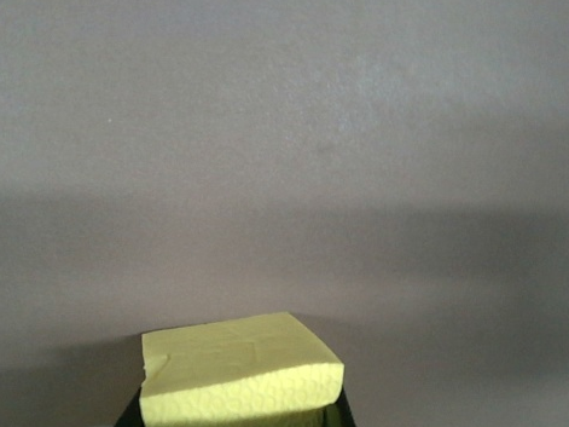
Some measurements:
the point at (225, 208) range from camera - 7in.
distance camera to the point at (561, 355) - 9in.
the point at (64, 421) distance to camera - 7in.
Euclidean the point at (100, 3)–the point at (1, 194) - 3in.
